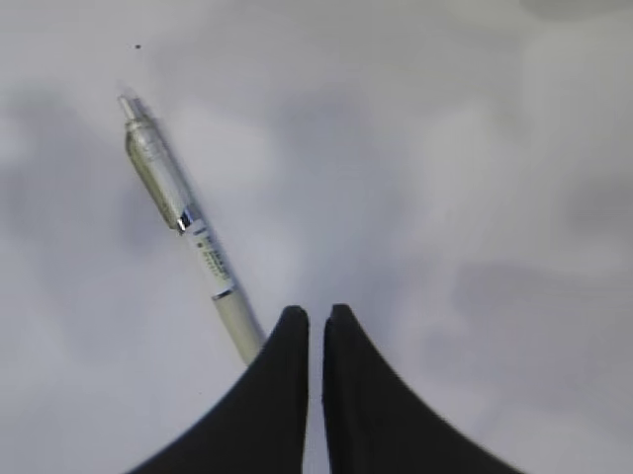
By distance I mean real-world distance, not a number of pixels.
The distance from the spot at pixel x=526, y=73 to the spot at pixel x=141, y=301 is 20.2 cm.
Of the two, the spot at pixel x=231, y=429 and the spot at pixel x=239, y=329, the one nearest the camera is the spot at pixel x=231, y=429.
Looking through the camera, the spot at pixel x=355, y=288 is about 22.5 cm away.
